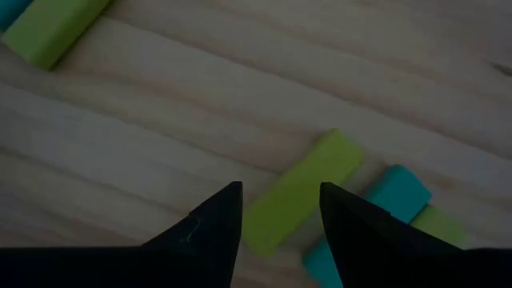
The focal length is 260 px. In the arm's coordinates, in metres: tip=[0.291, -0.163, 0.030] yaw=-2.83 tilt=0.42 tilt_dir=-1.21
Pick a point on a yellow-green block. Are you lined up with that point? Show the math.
Yellow-green block: at (302, 192)
Going straight down, the gripper lands at: (279, 183)
Gap right in the image ~ 0.011 m
Gap up in the image ~ -0.005 m
Image right, in the arm's axes = (cos(yaw), sin(yaw)) = (cos(-2.83), sin(-2.83)) = (-0.952, -0.307)
Image up, in the arm's axes = (-sin(yaw), cos(yaw)) = (0.307, -0.952)
Move = gap right * image right + gap up * image up = 0.011 * (-0.952, -0.307) + (-0.005) * (0.307, -0.952) = (-0.012, 0.001) m
Goal = tip + move = (0.291, -0.163) + (-0.012, 0.001) = (0.279, -0.162) m
Distance to move = sqrt((-0.012)**2 + 0.001**2) = 0.012 m
Lined up (within 0.02 m)? 0.012 < 0.02, so yes
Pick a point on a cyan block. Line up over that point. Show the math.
Cyan block: at (398, 192)
Going straight down, the gripper lands at: (279, 183)
Gap right in the image ~ 0.062 m
Gap up in the image ~ -0.004 m
Image right, in the arm's axes = (cos(yaw), sin(yaw)) = (cos(-2.83), sin(-2.83)) = (-0.952, -0.307)
Image up, in the arm's axes = (-sin(yaw), cos(yaw)) = (0.307, -0.952)
Move = gap right * image right + gap up * image up = 0.062 * (-0.952, -0.307) + (-0.004) * (0.307, -0.952) = (-0.060, -0.015) m
Goal = tip + move = (0.291, -0.163) + (-0.060, -0.015) = (0.231, -0.178) m
Distance to move = sqrt((-0.060)**2 + (-0.015)**2) = 0.062 m
Lined up already (within 0.02 m)? 0.062 >= 0.02, so no
